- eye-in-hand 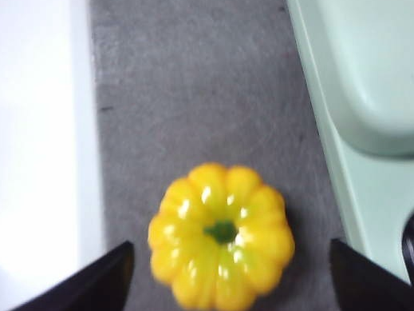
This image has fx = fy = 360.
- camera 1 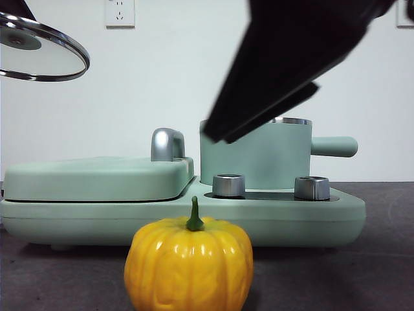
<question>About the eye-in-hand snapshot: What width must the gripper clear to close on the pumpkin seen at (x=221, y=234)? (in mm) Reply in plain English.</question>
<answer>It measures about 75 millimetres.</answer>
